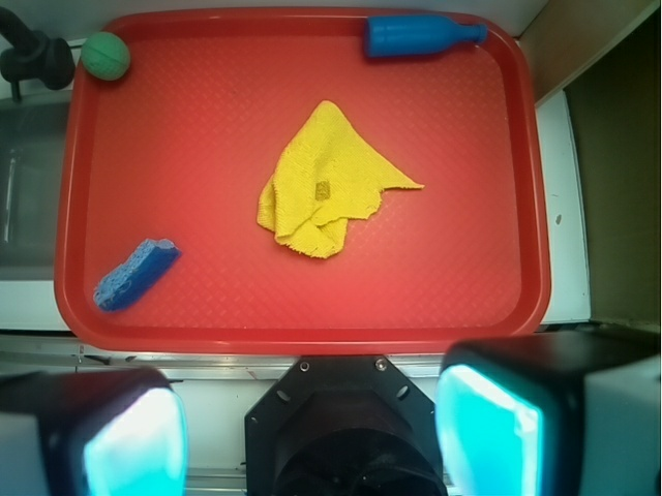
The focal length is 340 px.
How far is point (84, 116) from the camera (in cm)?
29.9
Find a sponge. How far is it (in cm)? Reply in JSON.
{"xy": [136, 275], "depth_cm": 26.9}
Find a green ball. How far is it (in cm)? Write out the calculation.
Pixel: (106, 55)
Opposite edges: (87, 38), (123, 75)
Size in the image = √((123 - 87)² + (75 - 38)²) = 52 px
True size ≈ 4.4 cm
Depth = focal length · true size / size in the image = 340 · 4.4 / 52 = 28.8 cm
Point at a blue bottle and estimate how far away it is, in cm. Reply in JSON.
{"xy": [419, 35], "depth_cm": 29.2}
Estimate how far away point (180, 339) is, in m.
0.280
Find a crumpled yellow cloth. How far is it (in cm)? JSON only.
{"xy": [325, 181], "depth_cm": 30.3}
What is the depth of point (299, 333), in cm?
29.0
